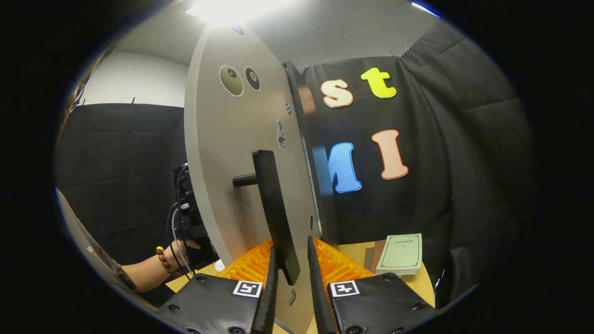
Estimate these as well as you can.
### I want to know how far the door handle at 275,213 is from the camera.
0.121m.

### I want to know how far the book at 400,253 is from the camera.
0.438m.

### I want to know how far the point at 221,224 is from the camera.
0.102m.

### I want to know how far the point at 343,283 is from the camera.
0.064m.

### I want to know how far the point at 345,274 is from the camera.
0.076m.

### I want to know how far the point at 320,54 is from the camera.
0.987m.

